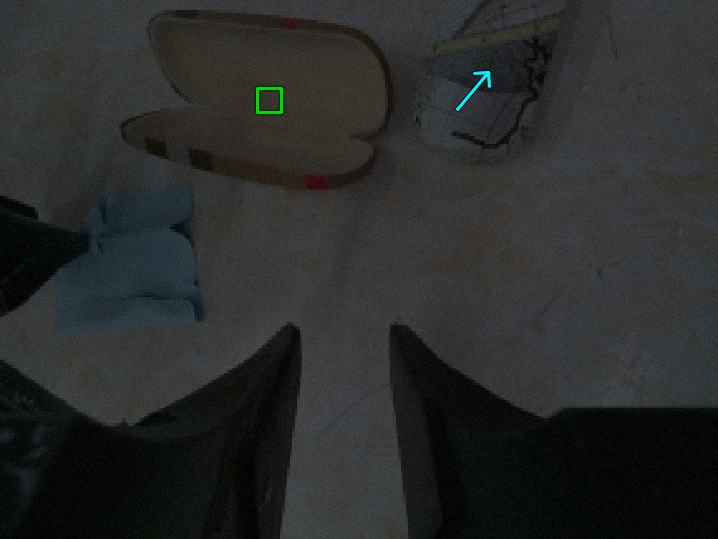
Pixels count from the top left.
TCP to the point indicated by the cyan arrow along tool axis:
12.2 centimetres.
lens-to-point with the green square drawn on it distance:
28.4 centimetres.
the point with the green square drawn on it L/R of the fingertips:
Left.
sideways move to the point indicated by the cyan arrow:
6.4 centimetres to the right.
